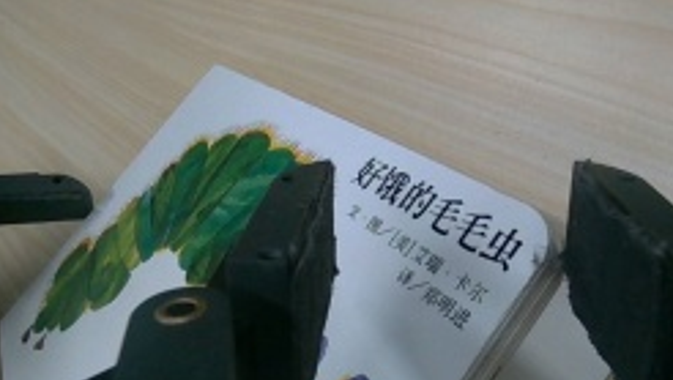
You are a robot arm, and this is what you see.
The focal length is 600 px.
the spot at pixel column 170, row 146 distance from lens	25.9 cm
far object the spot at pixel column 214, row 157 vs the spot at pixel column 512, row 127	The spot at pixel column 214, row 157
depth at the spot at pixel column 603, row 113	17.2 cm
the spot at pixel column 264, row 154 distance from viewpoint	22.4 cm
